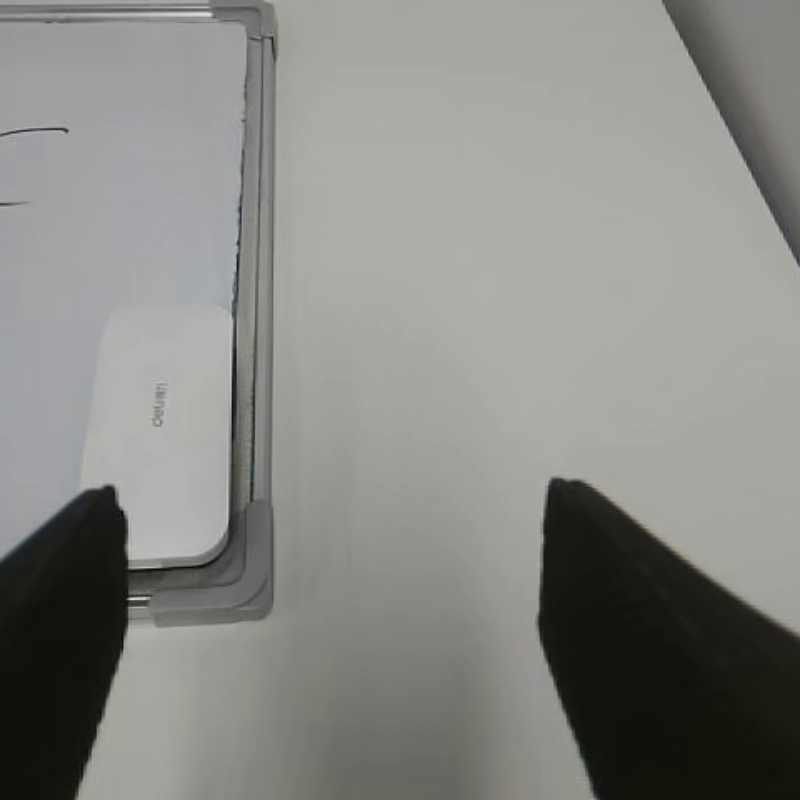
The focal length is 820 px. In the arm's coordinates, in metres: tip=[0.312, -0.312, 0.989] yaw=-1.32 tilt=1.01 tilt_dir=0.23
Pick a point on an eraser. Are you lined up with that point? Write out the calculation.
Eraser: pixel (160, 429)
Going straight down, the gripper lands at: (304, 765)
Error right in the picture ≈ -0.064 m
Error up in the picture ≈ 0.131 m
Picture right, in the arm's axes = (cos(yaw), sin(yaw)) = (cos(-1.32), sin(-1.32)) = (0.248, -0.969)
Picture up, in the arm's axes = (-sin(yaw), cos(yaw)) = (0.969, 0.248)
Move = error right * picture right + error up * picture up = -0.064 * (0.248, -0.969) + 0.131 * (0.969, 0.248) = (0.111, 0.095) m
New position = tip + move = (0.312, -0.312) + (0.111, 0.095) = (0.423, -0.217) m
Distance to move = sqrt(0.111^2 + 0.095^2) = 0.146 m
Lined up (within 0.02 m)? 0.146 >= 0.02, so no
